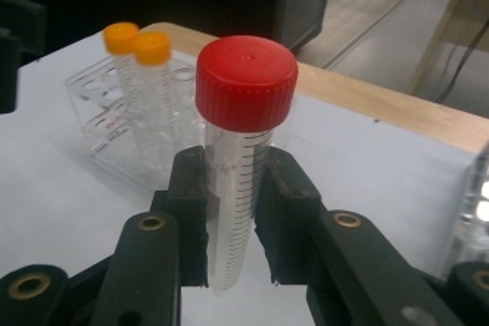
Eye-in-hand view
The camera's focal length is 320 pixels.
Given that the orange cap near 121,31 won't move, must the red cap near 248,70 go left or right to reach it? left
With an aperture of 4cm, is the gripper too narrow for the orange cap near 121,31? no
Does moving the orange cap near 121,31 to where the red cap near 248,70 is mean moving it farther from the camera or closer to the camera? closer
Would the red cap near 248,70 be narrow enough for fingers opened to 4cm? yes
